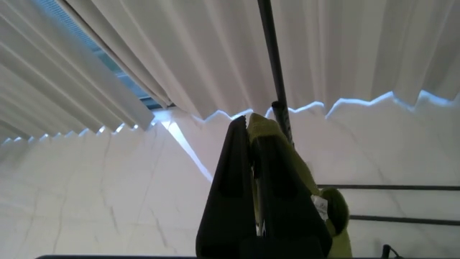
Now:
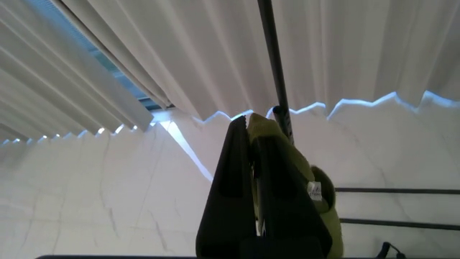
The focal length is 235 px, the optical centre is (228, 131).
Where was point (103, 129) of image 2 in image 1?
[104, 127]
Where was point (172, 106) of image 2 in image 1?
[172, 105]
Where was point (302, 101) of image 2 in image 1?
[301, 100]
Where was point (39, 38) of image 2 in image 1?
[43, 37]
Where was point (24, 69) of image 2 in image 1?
[27, 68]
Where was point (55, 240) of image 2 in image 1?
[56, 237]
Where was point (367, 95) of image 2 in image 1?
[364, 94]
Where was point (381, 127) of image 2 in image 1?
[378, 126]
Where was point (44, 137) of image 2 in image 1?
[46, 135]
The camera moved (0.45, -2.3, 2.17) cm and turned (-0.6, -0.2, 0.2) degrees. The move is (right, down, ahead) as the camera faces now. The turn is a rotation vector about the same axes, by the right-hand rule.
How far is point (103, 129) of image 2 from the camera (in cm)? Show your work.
Match in image 1: (104, 127)
Lens distortion: small
Without the rotation = (104, 127) rotated by (0.6, 0.2, -0.2) degrees = (105, 125)
Parallax in y = 125 - 129 = -4 px, too small to triangulate
Depth by eye ≈ 193.5 cm
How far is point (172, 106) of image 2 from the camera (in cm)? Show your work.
Match in image 1: (172, 105)
Lens distortion: small
Without the rotation = (172, 105) rotated by (0.6, 0.2, -0.2) degrees = (173, 103)
Parallax in y = 103 - 106 = -3 px, too small to triangulate
Depth by eye ≈ 181.9 cm
